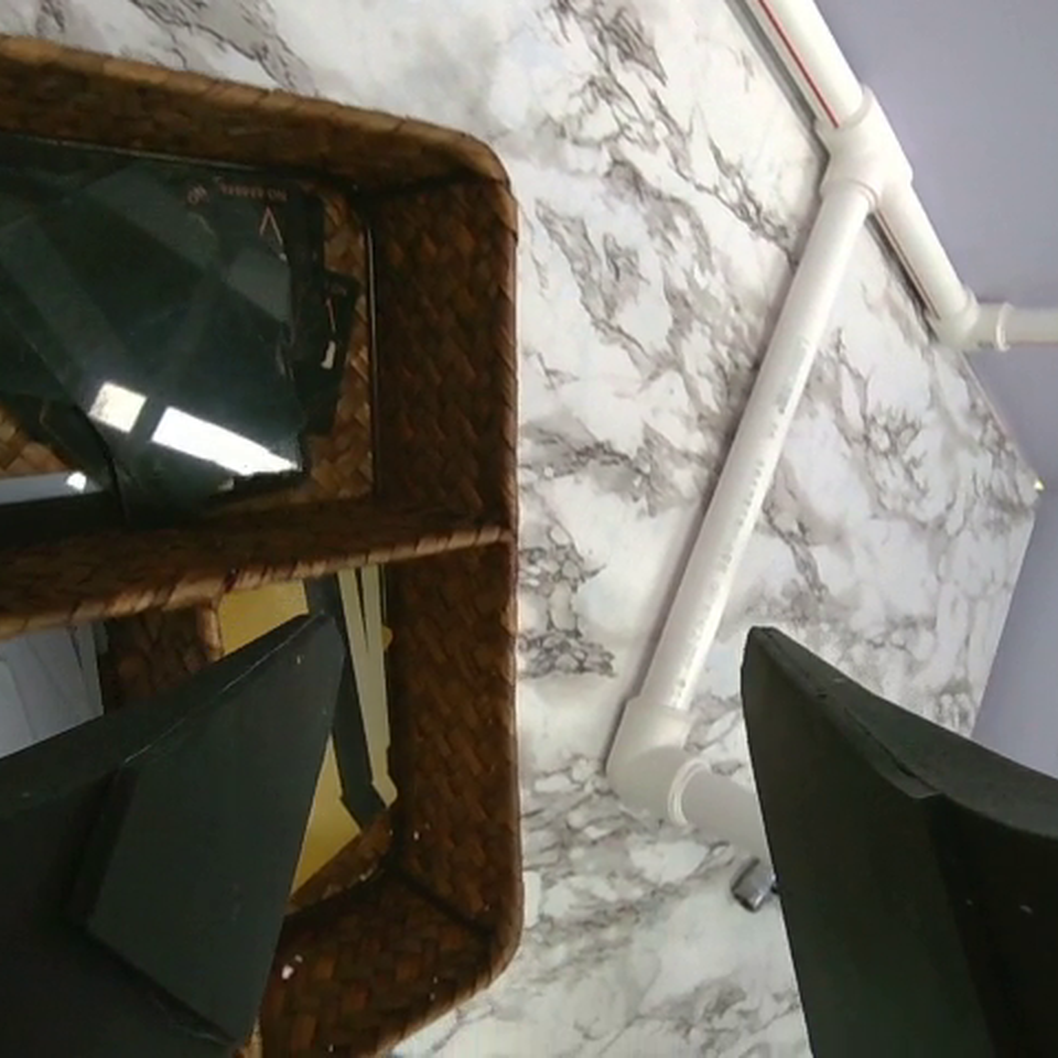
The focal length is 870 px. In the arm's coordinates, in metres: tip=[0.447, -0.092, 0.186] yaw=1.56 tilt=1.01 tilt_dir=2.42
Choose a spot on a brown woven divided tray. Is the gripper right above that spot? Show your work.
Brown woven divided tray: pixel (408, 924)
Spot straight below the gripper: (283, 573)
Error right in the picture ≈ 0.062 m
Error up in the picture ≈ -0.145 m
Picture right, in the arm's axes = (cos(yaw), sin(yaw)) = (cos(1.56), sin(1.56)) = (0.011, 1.000)
Picture up, in the arm's axes = (-sin(yaw), cos(yaw)) = (-1.000, 0.011)
Move = error right × picture right + error up × picture up = 0.062 × (0.011, 1.000) + (-0.145) × (-1.000, 0.011) = (0.146, 0.060) m
Goal = tip + move = (0.447, -0.092) + (0.146, 0.060) = (0.593, -0.032) m
Distance to move = √(0.146² + 0.060²) = 0.158 m
Lined up (within 0.02 m)? 0.158 ≥ 0.02, so no
